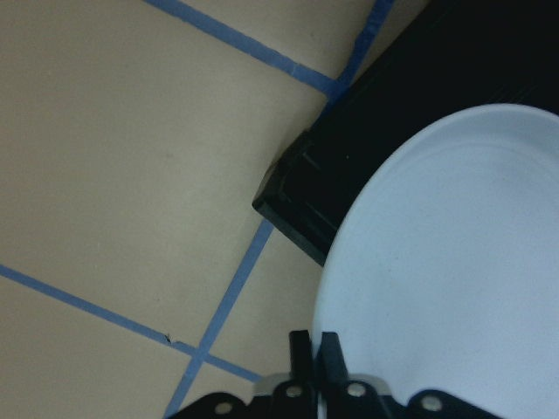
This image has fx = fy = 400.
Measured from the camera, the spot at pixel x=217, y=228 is 0.294 m away.
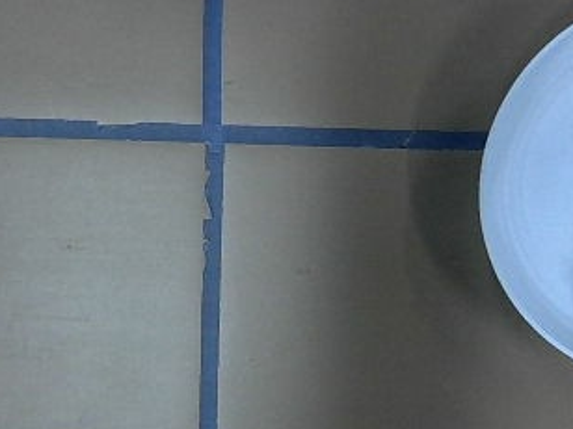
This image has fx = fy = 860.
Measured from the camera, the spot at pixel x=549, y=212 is 0.459 m away.
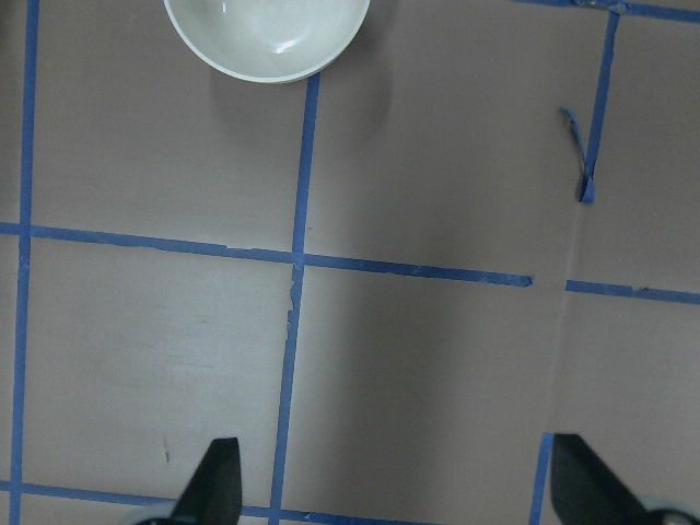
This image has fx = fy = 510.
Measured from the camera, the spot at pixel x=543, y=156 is 0.434 m away.
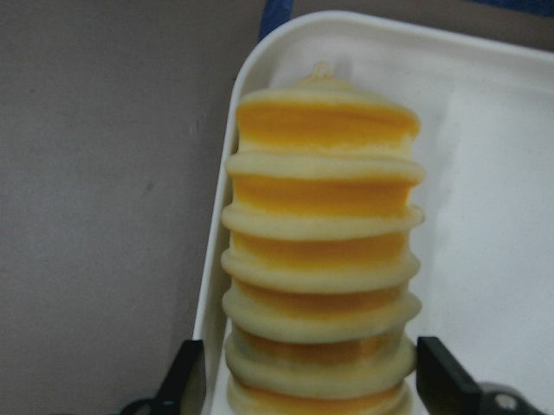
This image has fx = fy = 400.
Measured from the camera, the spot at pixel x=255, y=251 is 0.124 m away.
